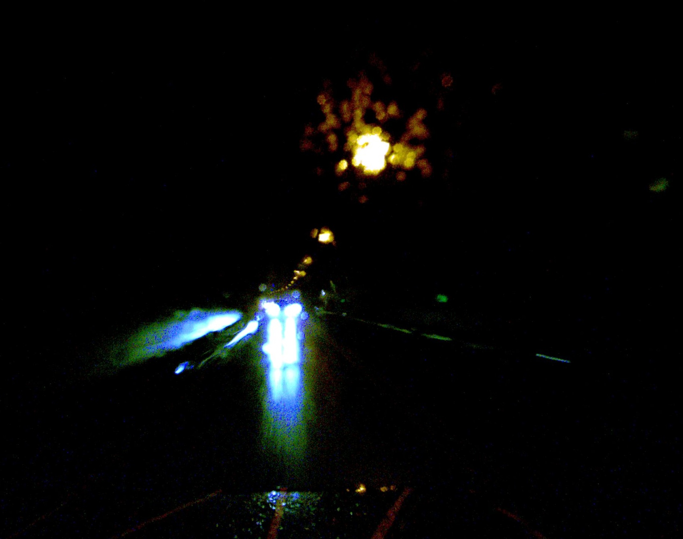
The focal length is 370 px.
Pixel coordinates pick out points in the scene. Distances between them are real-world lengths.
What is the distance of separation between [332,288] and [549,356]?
41975 millimetres

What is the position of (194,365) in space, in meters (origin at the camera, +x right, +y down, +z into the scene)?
(-3.67, 2.36, 8.48)

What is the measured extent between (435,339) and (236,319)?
15011 mm

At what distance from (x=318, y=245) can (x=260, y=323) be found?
730 cm

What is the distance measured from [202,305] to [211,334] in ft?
4.99

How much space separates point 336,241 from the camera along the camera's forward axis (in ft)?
75.3

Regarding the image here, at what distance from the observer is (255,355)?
10792 millimetres

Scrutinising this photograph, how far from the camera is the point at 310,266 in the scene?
4079 cm

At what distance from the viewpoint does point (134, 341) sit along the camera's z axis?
298 inches

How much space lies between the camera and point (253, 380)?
7.29m

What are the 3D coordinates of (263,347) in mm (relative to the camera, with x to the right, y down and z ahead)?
(-2798, 2773, 12607)

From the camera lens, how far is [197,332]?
523 inches

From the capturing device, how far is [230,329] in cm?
1918

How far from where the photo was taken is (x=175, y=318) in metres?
10.9

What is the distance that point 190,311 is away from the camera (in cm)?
1259

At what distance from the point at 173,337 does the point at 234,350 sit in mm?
2216

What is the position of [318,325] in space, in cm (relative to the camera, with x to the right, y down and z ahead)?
(-143, 323, 2109)
